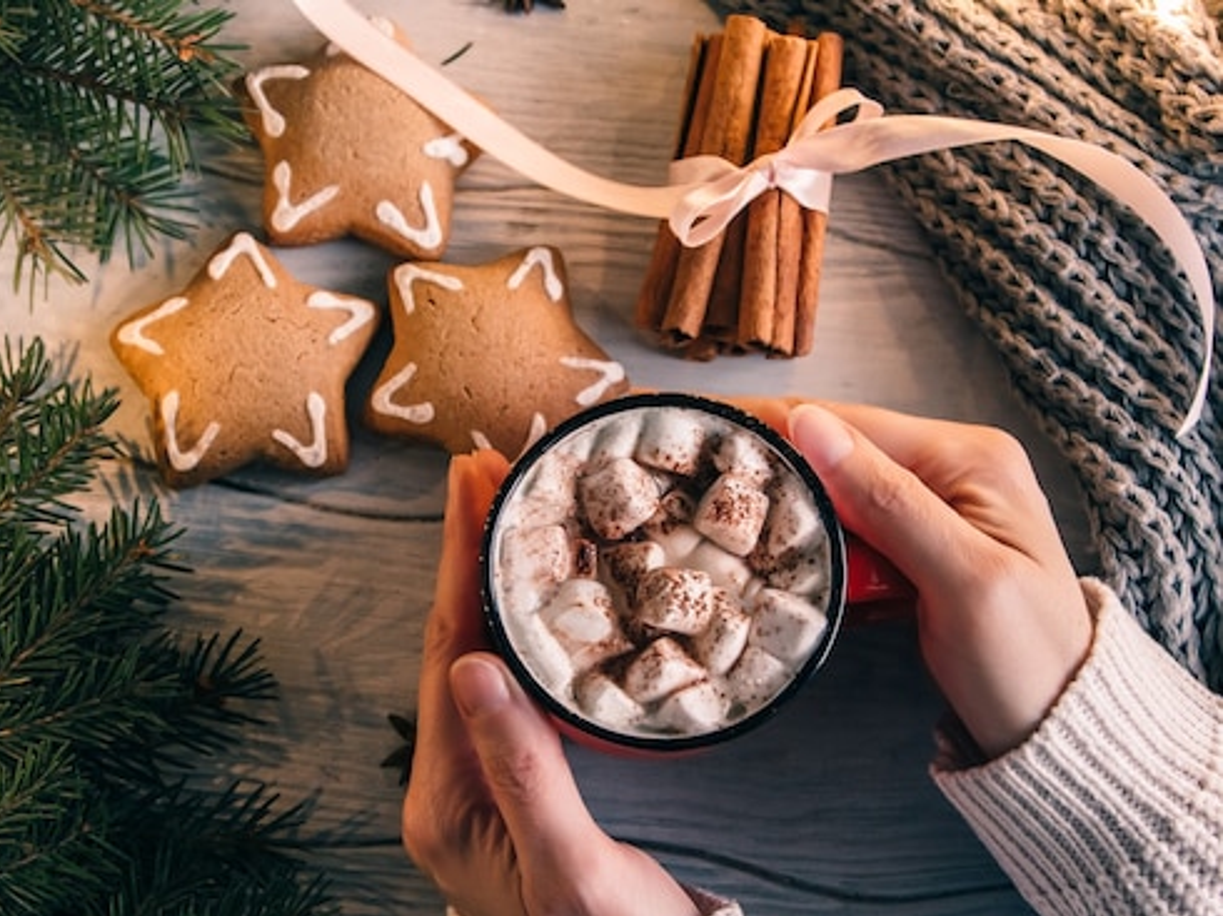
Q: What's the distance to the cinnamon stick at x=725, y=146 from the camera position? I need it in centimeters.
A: It's 49.5 cm away.
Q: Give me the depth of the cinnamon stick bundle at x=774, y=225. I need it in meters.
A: That's 0.490 m.
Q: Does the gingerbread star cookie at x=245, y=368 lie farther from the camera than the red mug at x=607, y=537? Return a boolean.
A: true
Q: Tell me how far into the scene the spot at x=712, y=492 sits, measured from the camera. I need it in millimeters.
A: Looks like 417 mm.
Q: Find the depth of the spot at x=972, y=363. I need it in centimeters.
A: It's roughly 51.6 cm from the lens.
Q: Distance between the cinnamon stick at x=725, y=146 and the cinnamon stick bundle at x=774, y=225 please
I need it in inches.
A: 1.0 in or so.
